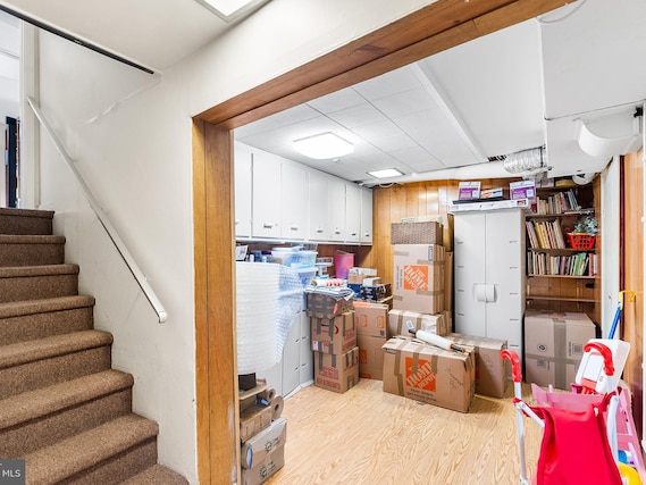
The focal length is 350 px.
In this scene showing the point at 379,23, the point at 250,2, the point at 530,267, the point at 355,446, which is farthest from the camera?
the point at 530,267

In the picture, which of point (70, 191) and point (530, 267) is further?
point (530, 267)

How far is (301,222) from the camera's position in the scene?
366 centimetres

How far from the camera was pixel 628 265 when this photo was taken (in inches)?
90.5

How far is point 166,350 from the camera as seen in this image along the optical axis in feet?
5.14

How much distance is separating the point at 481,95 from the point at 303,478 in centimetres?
264

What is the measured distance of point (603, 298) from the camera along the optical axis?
3238mm

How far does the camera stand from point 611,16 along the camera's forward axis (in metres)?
1.12

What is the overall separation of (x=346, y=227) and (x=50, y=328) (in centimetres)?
331

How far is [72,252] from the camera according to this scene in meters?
2.12

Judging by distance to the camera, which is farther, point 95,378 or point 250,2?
point 95,378

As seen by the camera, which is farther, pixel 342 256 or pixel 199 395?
pixel 342 256

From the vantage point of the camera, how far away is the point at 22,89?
2466 millimetres

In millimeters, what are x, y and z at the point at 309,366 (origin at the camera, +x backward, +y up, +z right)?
(-3533, -1251, -142)

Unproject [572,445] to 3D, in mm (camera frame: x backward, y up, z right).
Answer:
(-1385, -783, 960)

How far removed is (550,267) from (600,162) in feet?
5.12

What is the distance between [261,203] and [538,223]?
3187 millimetres

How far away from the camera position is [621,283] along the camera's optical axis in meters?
2.41

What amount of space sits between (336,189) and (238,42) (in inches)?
123

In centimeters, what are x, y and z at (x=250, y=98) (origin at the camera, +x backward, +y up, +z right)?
(-129, 54, -27)

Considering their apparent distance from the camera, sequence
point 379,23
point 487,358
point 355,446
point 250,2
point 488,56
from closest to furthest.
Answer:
point 379,23, point 250,2, point 488,56, point 355,446, point 487,358

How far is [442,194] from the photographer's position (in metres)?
4.73

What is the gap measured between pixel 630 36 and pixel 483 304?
129 inches
